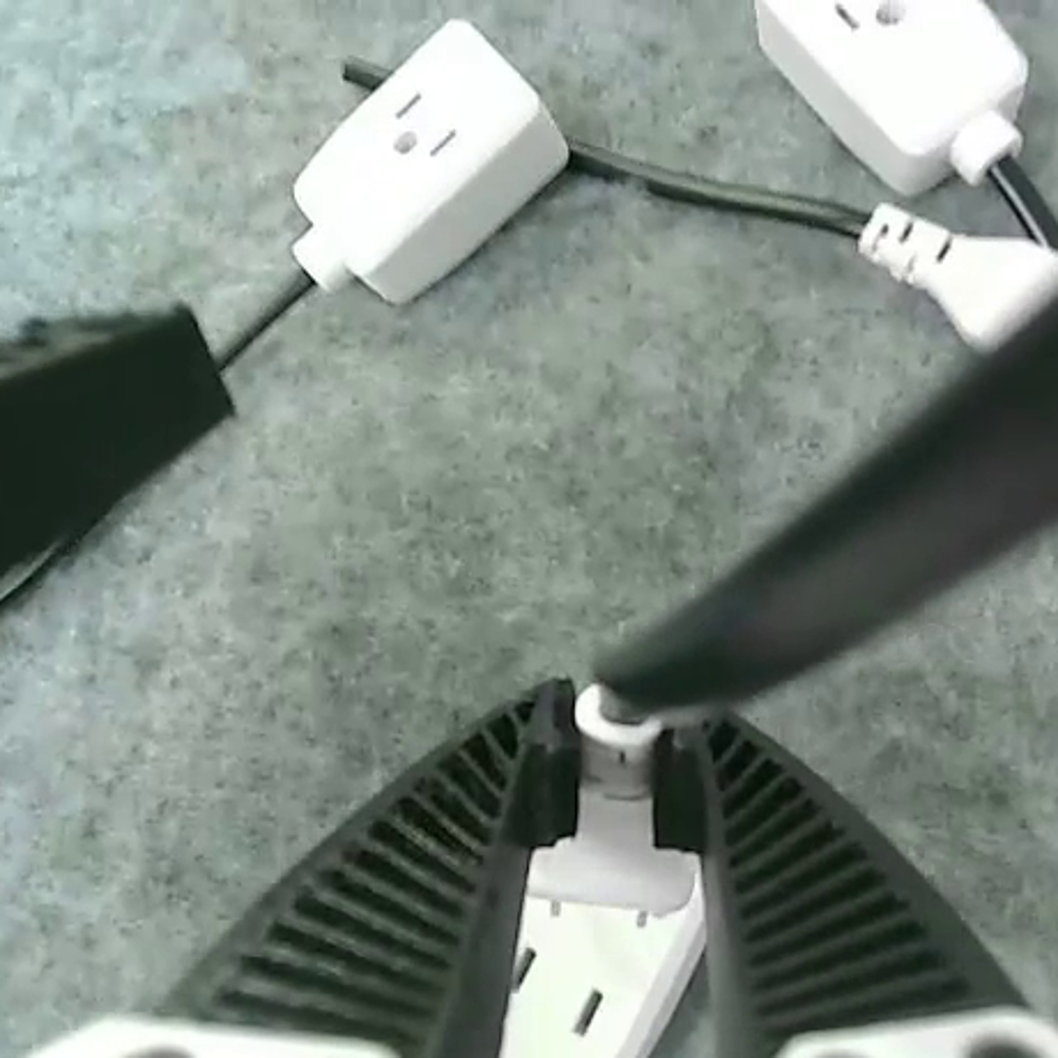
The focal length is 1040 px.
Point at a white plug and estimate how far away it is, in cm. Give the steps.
Location: (454, 143)
Edge pixels: (312, 278), (522, 78)
Size in the image = sqrt((522 - 312)^2 + (278 - 78)^2) = 290 px
True size ≈ 5.6 cm
Distance = focal length * true size / size in the image = 1040 * 5.6 / 290 = 20.1 cm
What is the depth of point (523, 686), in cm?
19.0
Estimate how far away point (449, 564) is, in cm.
19.9
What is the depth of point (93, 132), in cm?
24.9
